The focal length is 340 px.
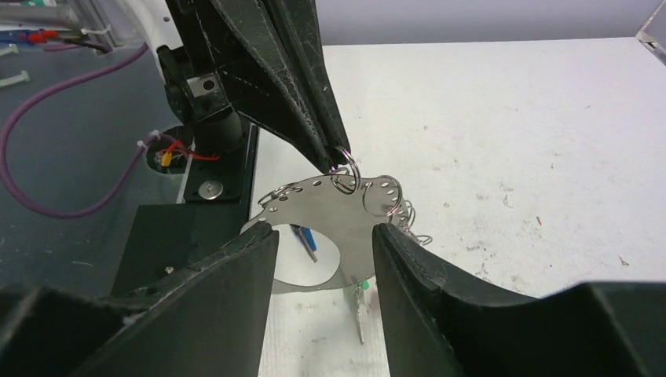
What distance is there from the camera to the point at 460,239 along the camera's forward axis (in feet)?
1.286

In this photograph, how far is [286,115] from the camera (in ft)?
0.545

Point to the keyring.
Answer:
(358, 174)

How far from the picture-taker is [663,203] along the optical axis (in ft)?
1.386

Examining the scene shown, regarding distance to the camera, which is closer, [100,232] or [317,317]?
[317,317]

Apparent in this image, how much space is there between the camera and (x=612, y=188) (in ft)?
1.430

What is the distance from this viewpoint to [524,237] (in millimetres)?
393

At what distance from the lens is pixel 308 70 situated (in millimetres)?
144

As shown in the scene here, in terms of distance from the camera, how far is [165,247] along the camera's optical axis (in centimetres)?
38.1

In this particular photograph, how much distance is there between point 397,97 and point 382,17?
200mm

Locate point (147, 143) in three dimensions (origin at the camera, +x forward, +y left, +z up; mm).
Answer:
(474, 256, 62)

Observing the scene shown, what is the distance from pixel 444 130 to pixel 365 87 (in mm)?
150

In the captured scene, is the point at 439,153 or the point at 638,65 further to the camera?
the point at 638,65

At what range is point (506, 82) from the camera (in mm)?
569

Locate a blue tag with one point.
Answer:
(305, 238)

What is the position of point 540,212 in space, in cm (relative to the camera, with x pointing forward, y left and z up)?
(41.4, -25.7, -3.0)

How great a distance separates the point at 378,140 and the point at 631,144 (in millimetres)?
362

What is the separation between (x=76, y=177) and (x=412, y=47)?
0.579 m
